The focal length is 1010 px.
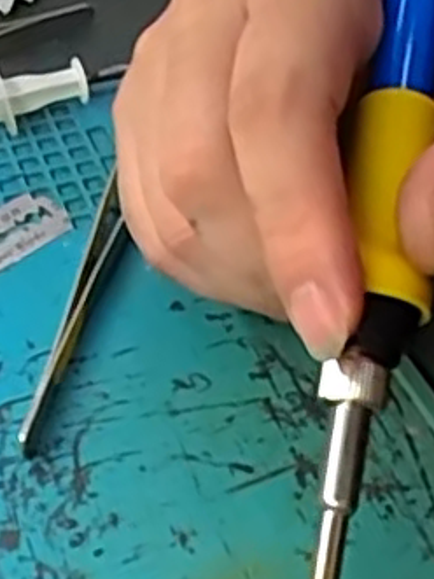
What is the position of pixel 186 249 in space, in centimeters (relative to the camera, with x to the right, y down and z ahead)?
(-0.7, -0.9, 21.6)

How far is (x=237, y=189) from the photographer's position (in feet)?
0.642

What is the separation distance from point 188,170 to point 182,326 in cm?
6.9

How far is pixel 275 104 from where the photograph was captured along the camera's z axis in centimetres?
18.4

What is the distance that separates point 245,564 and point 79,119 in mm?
162

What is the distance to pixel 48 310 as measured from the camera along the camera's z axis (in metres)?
0.255

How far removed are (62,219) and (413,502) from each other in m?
0.124

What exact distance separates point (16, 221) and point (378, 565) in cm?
13.7

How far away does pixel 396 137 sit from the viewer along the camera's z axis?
0.671 ft

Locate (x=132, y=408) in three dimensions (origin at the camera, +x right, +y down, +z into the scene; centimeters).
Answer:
(-2.0, 2.8, 23.5)

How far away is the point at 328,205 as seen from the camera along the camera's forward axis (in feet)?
0.601

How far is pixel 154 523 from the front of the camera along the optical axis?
21.3cm

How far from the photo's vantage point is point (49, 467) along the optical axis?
8.75 inches

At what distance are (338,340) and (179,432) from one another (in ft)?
0.196

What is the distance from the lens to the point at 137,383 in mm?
240

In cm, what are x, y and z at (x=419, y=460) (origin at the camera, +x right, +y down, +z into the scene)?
(4.4, 3.7, 22.5)

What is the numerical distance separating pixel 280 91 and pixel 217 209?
2.7 centimetres

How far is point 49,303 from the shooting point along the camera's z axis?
0.257 metres
